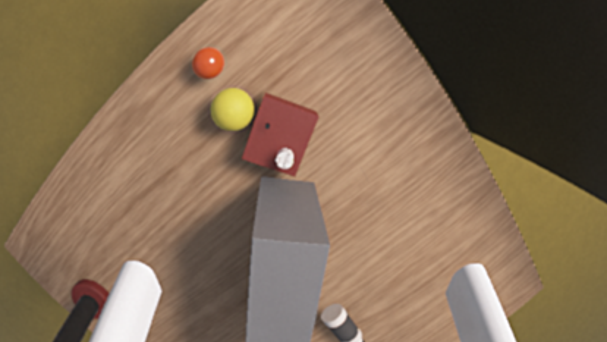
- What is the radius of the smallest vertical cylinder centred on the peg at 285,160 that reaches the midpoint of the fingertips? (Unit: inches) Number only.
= 2.5
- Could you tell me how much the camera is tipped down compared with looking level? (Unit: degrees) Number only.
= 71
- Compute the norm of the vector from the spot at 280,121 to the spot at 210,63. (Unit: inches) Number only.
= 4.6
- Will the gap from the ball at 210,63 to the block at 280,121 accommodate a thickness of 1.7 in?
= Yes.
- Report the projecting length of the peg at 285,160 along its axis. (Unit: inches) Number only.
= 0.7
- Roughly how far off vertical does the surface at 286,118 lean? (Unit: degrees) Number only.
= 90
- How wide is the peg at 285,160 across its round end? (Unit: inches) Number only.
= 0.8
